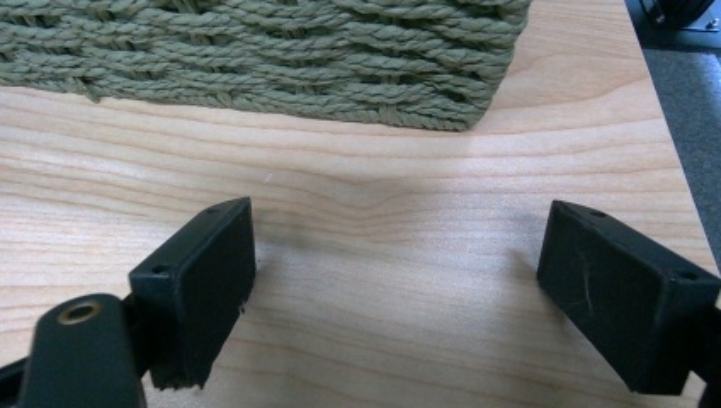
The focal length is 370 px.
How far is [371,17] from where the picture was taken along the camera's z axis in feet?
0.305

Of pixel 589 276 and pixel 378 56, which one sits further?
pixel 378 56

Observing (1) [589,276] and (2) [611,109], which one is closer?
(1) [589,276]

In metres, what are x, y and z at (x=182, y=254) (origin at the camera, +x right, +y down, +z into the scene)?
(-0.031, 0.009, 0.064)

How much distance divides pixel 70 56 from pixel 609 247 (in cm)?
15.7

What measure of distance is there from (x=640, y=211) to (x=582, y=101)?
0.045 m

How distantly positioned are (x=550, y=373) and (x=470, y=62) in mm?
83

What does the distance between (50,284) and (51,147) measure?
0.161 ft

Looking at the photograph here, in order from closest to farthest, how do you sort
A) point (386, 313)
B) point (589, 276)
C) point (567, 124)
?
point (589, 276) → point (386, 313) → point (567, 124)

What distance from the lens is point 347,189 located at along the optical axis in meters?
0.115

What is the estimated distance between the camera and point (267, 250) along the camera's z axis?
0.107 meters

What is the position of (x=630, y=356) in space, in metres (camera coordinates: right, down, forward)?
(0.048, 0.027, 0.065)

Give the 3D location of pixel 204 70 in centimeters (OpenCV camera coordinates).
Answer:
(-4.8, -4.2, 11.5)

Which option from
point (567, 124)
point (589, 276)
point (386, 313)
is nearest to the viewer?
point (589, 276)

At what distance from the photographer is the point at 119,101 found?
0.434 ft

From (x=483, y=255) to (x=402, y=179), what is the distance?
0.033 m

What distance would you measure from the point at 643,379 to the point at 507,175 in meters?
0.066

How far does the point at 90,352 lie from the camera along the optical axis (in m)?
0.050

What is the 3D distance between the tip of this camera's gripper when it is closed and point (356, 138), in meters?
0.032

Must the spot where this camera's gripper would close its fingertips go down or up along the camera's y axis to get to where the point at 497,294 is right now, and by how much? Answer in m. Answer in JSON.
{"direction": "down", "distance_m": 0.018}

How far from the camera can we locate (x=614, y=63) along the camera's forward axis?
0.140 m

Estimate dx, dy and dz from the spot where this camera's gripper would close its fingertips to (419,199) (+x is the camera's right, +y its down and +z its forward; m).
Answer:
(0.009, -0.008, 0.000)

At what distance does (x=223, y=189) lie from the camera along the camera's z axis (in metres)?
0.115

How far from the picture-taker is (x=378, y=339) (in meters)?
0.095

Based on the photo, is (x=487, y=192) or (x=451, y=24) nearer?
(x=451, y=24)

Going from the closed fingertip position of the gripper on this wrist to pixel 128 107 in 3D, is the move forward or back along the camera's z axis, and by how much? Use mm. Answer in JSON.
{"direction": "forward", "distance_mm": 19}

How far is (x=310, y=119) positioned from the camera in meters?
0.127
